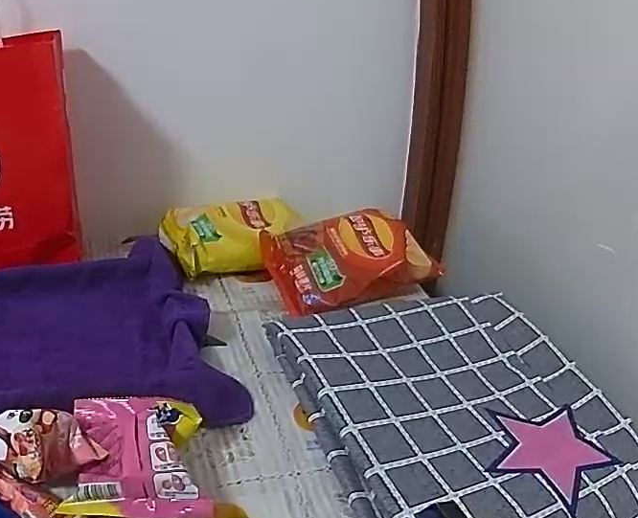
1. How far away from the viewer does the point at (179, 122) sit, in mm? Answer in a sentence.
Its depth is about 703 millimeters.
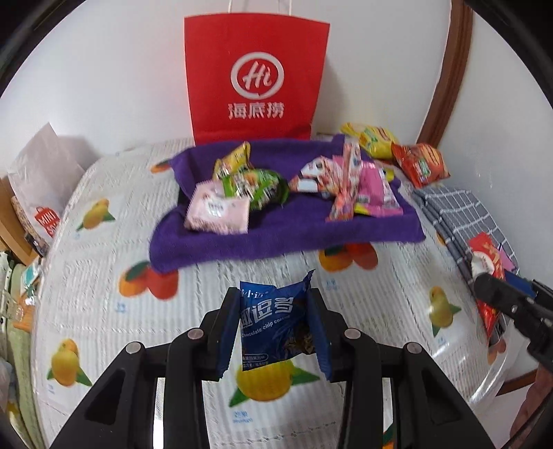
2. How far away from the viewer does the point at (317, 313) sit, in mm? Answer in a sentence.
Its depth is about 95 millimeters.
